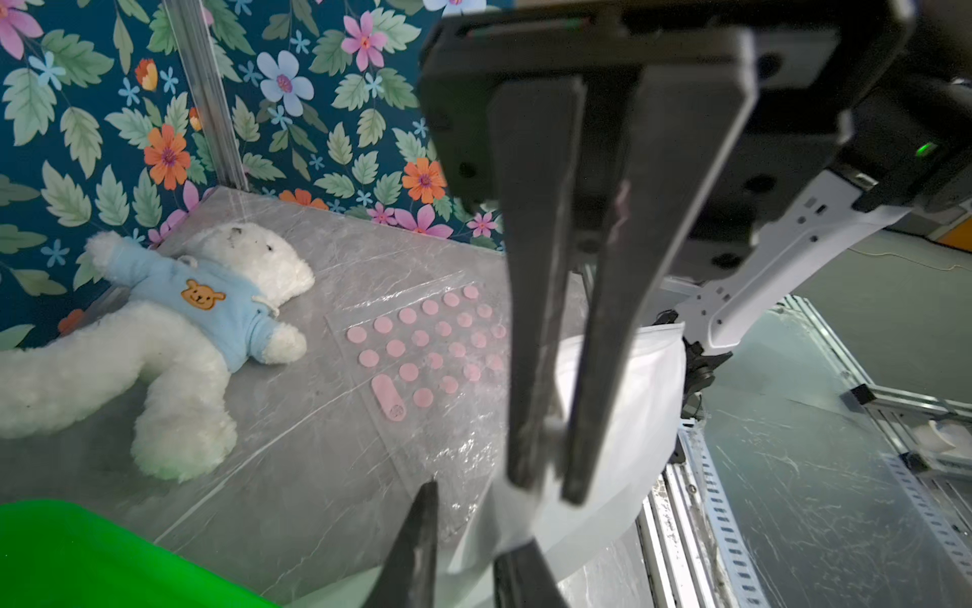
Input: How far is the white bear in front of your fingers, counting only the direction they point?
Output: The white bear: 223 millimeters.
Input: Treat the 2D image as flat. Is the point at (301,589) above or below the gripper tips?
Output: The point at (301,589) appears below the gripper tips in the 2D image.
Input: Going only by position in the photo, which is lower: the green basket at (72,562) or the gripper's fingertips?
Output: The green basket at (72,562) is lower in the photo.
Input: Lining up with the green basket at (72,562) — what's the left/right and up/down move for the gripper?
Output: Slide 284 millimeters left and 175 millimeters down.
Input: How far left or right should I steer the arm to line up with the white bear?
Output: It's 310 millimeters left.
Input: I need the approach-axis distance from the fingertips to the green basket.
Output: The green basket: 76 millimeters.
